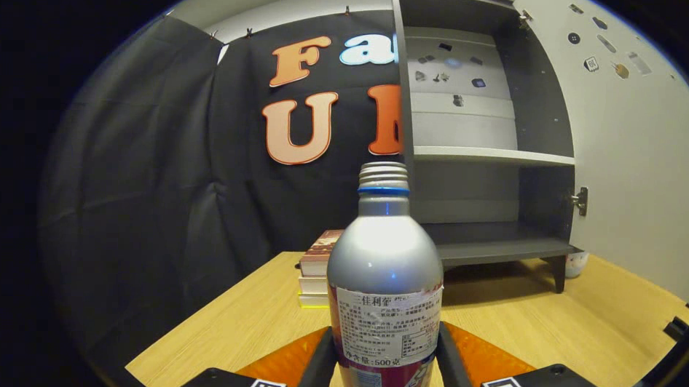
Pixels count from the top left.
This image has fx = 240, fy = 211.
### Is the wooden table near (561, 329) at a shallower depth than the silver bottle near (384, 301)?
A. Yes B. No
B

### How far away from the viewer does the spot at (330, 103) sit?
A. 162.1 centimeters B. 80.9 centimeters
B

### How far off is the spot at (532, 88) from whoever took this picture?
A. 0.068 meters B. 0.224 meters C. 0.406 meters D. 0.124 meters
C

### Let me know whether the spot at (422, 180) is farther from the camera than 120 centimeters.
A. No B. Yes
A

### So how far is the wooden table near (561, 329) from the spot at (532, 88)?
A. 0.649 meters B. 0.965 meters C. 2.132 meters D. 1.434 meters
A

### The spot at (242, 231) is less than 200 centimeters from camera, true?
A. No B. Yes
B

